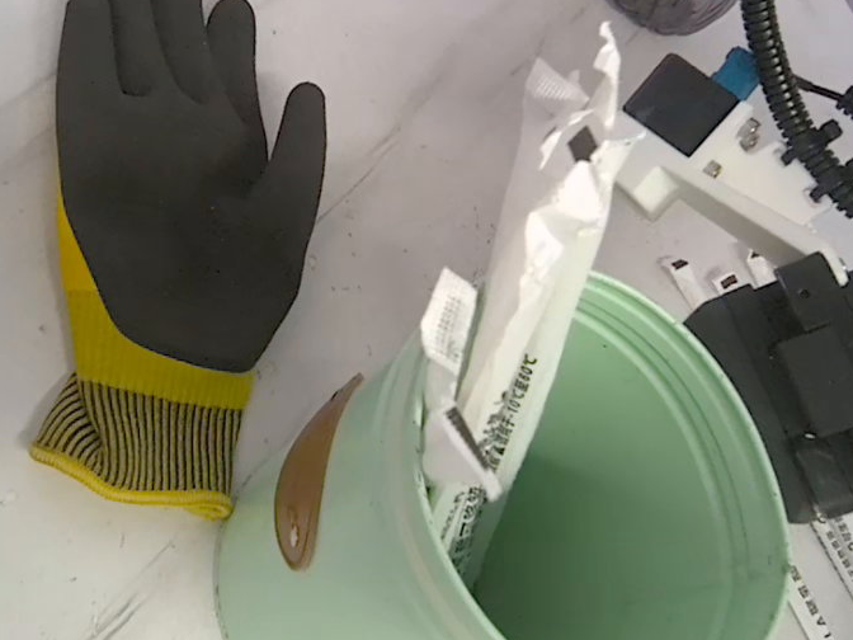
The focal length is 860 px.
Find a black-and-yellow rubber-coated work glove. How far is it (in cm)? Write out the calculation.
Position in the image: (189, 206)
Edges: (59, 225), (309, 242)
Span in the image = sqrt((309 - 59)^2 + (242 - 225)^2) = 251 px
Actual span: about 10.0 cm
Depth = focal length * actual span / span in the image = 860 * 10.0 / 251 = 34.3 cm
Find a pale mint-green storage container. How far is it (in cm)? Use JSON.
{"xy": [655, 523], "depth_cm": 24.4}
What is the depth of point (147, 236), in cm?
34.0
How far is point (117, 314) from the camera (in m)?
0.32
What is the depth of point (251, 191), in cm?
36.9
